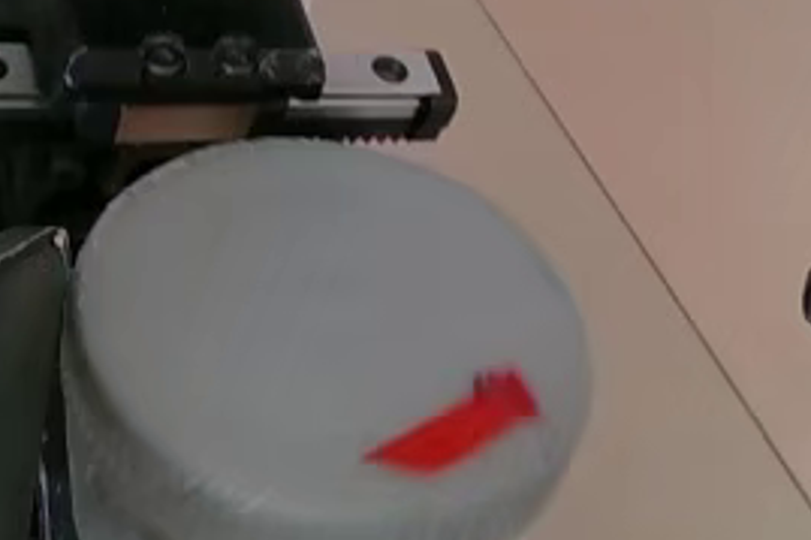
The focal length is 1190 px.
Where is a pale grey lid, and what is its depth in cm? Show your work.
Location: (293, 303)
Edge pixels: (70, 326), (586, 407)
Size in the image = sqrt((586 - 70)^2 + (407 - 326)^2) = 522 px
Physical size ≈ 4.5 cm
Depth = focal length * physical size / size in the image = 1190 * 4.5 / 522 = 10.3 cm
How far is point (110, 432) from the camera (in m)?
0.096
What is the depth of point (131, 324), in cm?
10.1
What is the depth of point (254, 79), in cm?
15.4
